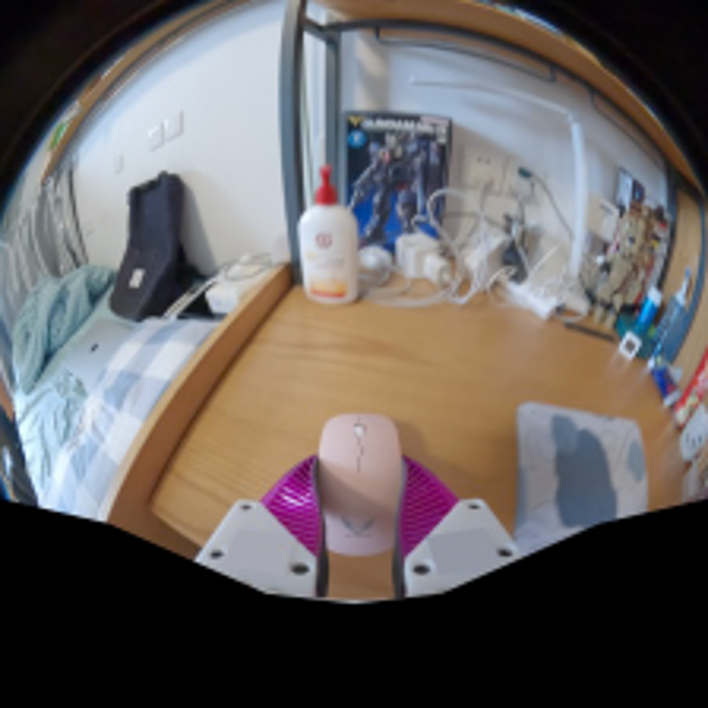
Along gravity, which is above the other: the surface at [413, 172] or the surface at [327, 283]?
surface at [413, 172]
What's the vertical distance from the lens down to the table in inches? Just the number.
9.8
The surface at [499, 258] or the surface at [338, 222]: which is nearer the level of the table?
surface at [499, 258]
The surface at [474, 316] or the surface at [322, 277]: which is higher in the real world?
surface at [322, 277]
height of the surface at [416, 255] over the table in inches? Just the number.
1.7
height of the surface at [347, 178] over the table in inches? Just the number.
6.5
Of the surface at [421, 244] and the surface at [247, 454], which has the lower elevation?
surface at [247, 454]
